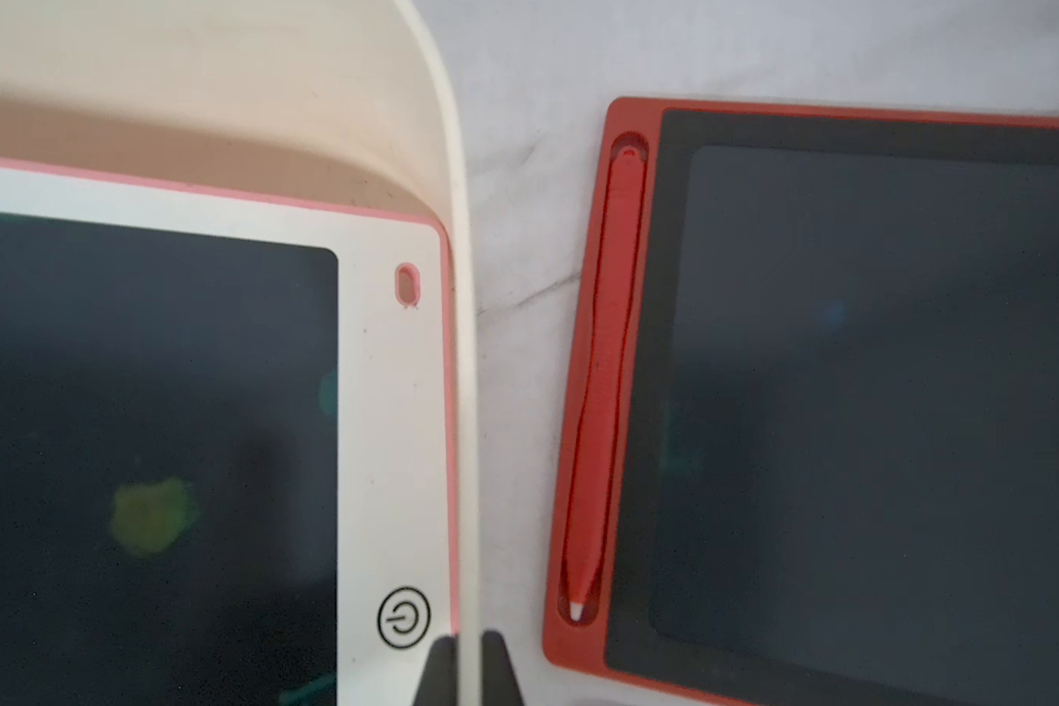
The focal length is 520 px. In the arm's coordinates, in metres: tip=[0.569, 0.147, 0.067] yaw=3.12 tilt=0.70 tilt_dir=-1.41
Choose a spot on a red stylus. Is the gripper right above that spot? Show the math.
Red stylus: at (600, 385)
Going straight down, the gripper lands at: (493, 613)
Gap right in the image ≈ 0.029 m
Gap up in the image ≈ 0.055 m
Image right, in the arm's axes = (cos(yaw), sin(yaw)) = (cos(3.12), sin(3.12)) = (-1.000, 0.022)
Image up, in the arm's axes = (-sin(yaw), cos(yaw)) = (-0.022, -1.000)
Move = gap right × image right + gap up × image up = 0.029 × (-1.000, 0.022) + 0.055 × (-0.022, -1.000) = (-0.030, -0.054) m
New position = tip + move = (0.569, 0.147) + (-0.030, -0.054) = (0.539, 0.093) m
Distance to move = √((-0.030)² + (-0.054)²) = 0.062 m
Lined up (within 0.02 m)? 0.062 ≥ 0.02, so no
